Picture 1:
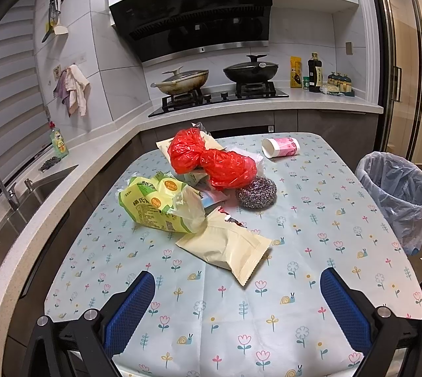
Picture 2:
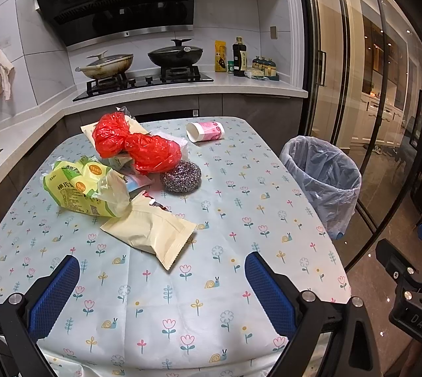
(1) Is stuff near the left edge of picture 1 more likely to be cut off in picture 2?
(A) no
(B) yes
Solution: B
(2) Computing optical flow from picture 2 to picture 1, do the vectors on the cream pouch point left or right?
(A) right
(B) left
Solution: A
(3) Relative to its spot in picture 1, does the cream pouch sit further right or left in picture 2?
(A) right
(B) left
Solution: B
